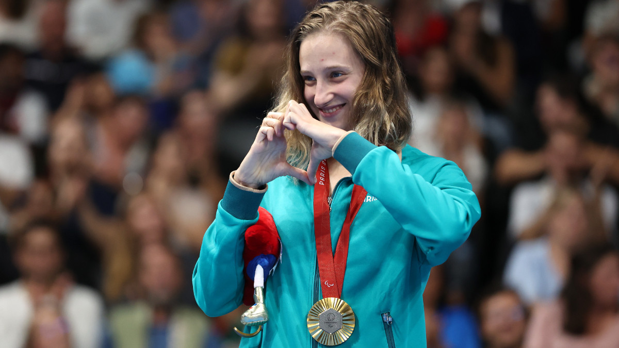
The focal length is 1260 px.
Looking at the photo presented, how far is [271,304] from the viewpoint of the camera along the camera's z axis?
12.1 feet

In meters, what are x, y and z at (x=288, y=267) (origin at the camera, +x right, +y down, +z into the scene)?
(-0.06, 0.27, 3.68)

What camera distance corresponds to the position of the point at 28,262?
412 inches

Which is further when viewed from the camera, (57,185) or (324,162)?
(57,185)

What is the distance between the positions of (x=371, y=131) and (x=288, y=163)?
0.27 meters

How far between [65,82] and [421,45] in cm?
344

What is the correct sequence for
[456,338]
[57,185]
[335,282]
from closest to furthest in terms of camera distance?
[335,282]
[456,338]
[57,185]

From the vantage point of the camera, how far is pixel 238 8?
38.4 ft

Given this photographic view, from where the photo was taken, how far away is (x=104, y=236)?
10.8 metres

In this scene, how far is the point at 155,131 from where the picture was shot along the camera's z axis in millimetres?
11414

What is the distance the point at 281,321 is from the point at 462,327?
6002 mm

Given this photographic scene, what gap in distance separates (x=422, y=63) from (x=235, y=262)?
733 cm

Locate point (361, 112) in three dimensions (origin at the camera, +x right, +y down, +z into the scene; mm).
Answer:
(154, -183, 3746)

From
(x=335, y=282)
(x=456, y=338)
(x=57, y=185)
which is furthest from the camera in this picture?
(x=57, y=185)

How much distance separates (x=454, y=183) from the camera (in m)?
3.59

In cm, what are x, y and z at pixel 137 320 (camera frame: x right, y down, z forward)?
(-139, 119, 1020)

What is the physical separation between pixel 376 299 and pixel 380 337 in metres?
0.11

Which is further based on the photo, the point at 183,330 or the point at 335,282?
the point at 183,330

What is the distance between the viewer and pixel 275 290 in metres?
3.70

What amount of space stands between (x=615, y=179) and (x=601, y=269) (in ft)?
2.67

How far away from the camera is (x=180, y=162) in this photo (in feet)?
36.2

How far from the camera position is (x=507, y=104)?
1045 cm

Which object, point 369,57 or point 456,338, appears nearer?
point 369,57
